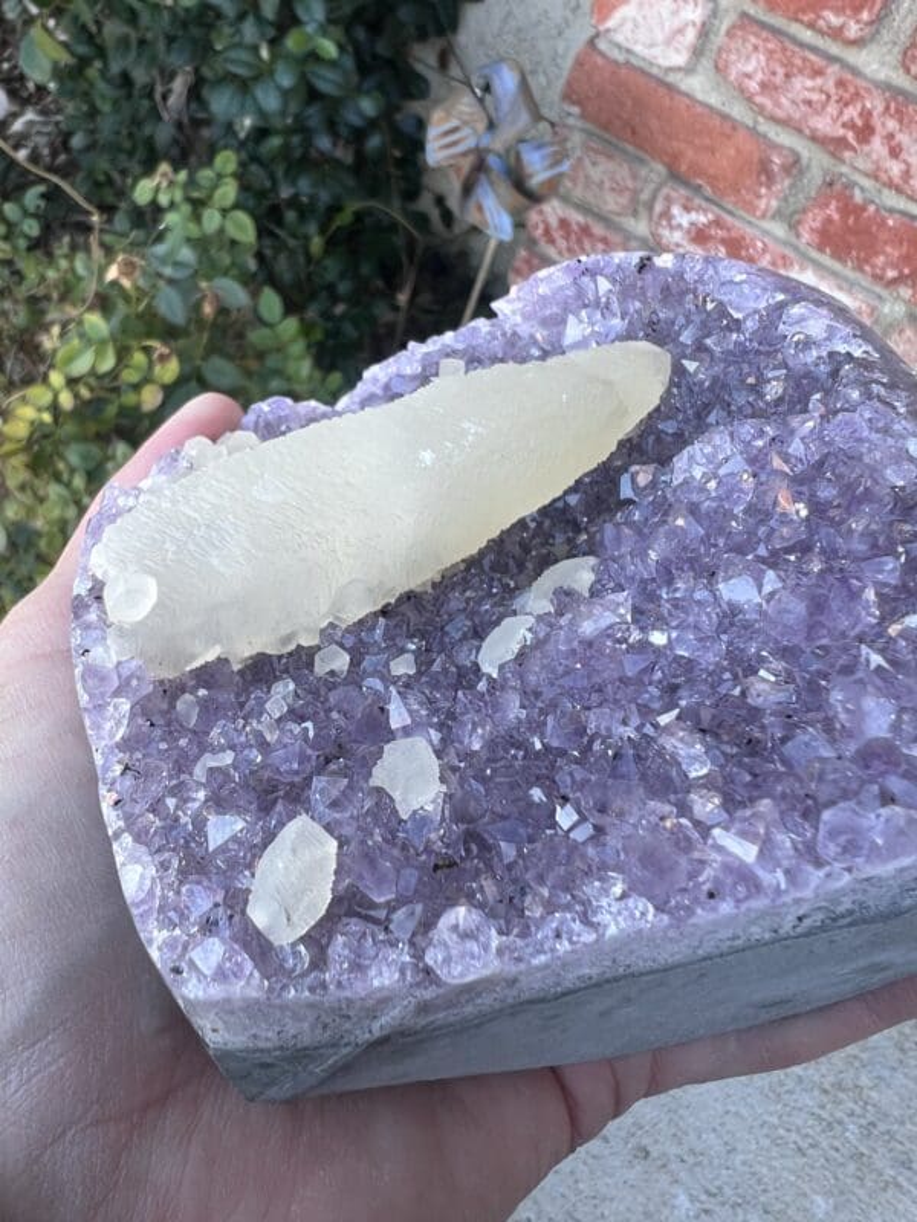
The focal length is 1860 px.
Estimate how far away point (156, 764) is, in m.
1.009
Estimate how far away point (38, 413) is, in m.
1.403
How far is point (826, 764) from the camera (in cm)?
94.3
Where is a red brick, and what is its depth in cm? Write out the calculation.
Pixel: (680, 133)
Edge pixels: (570, 72), (784, 188)
Size in pixels = sqrt((784 - 570)**2 + (188 - 72)**2) = 243 px
Actual size ~ 18.5 cm
Depth = focal length * actual size / size in pixels = 1860 * 18.5 / 243 = 141.6 cm
